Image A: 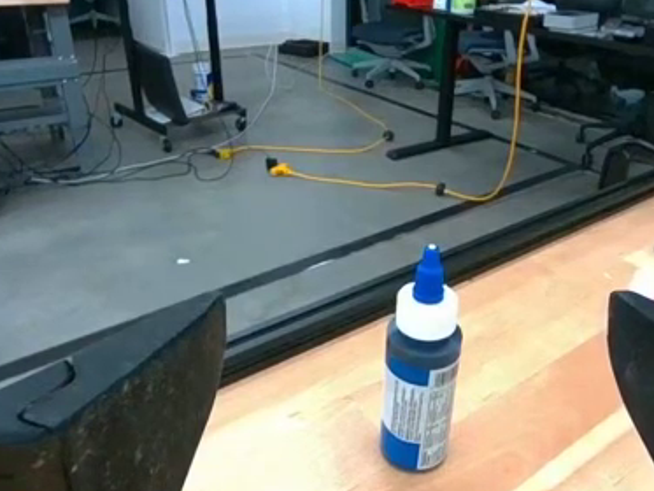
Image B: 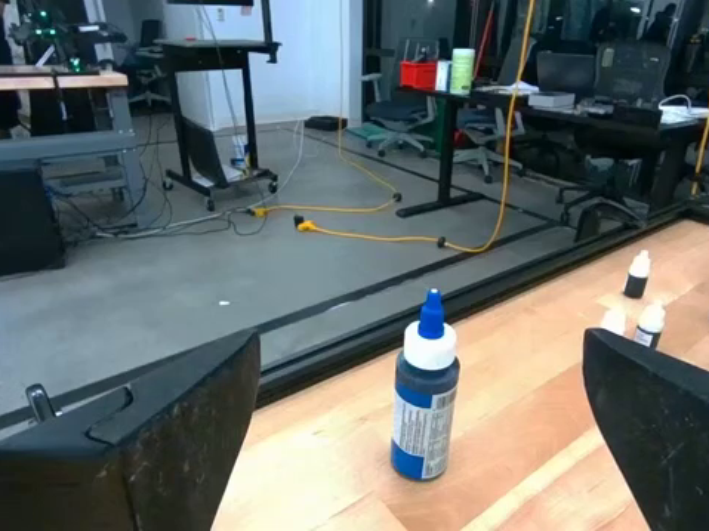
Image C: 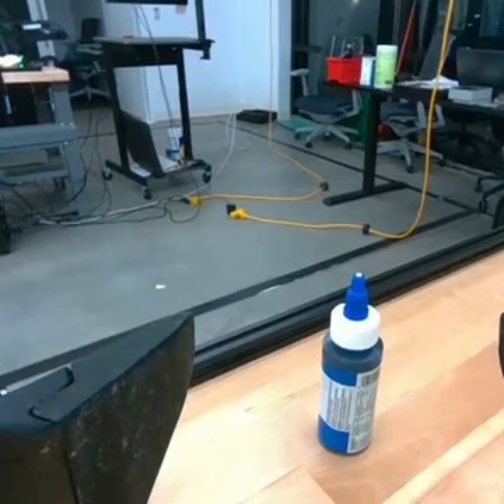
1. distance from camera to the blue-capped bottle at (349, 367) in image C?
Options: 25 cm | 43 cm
25 cm
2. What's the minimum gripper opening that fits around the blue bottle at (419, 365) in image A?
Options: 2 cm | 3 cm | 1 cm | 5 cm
3 cm
